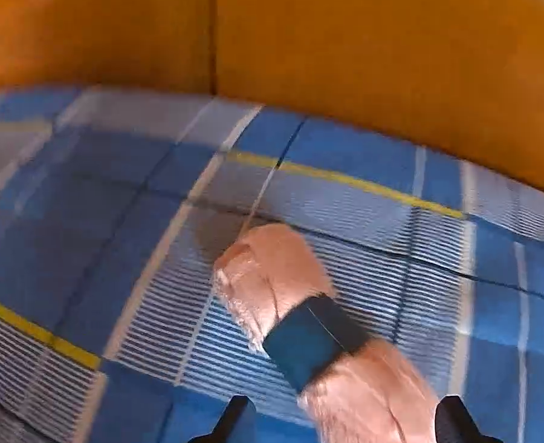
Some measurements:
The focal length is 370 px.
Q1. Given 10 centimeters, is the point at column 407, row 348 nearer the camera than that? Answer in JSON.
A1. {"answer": false}

